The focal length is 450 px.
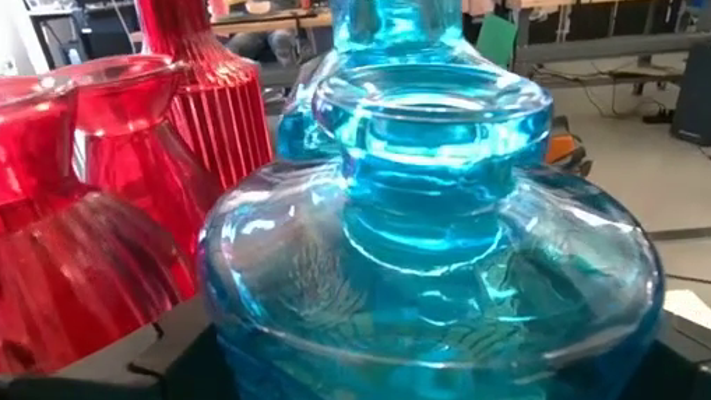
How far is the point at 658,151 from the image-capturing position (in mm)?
2747

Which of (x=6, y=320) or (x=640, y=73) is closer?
(x=6, y=320)

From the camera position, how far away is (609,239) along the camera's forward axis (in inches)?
2.79

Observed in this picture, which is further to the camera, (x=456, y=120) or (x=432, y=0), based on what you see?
(x=432, y=0)

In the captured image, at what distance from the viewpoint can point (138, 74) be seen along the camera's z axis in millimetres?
130

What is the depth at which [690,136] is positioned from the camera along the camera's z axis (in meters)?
2.835

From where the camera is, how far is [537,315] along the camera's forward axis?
6.2 cm

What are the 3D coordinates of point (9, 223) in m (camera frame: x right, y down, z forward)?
(-0.060, 0.004, 0.078)

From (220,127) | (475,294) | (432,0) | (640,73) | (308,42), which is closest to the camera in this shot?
(475,294)

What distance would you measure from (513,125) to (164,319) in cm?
6.4

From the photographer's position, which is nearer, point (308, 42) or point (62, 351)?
point (62, 351)

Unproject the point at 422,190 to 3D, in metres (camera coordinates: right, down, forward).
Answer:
(0.010, -0.001, 0.069)

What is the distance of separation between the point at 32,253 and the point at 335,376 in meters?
0.060

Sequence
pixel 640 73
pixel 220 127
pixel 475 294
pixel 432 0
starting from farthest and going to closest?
pixel 640 73 → pixel 220 127 → pixel 432 0 → pixel 475 294

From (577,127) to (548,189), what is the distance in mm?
3487

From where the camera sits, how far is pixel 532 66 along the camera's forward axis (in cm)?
317.9

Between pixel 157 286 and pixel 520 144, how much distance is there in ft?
0.260

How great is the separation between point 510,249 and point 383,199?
0.021 m

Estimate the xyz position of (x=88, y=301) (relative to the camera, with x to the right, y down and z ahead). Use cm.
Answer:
(-5.0, 1.9, 8.5)

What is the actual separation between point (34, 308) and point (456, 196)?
0.076 m

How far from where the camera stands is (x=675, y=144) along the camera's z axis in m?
2.810

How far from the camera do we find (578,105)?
3568 millimetres

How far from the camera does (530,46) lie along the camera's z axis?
3028 millimetres
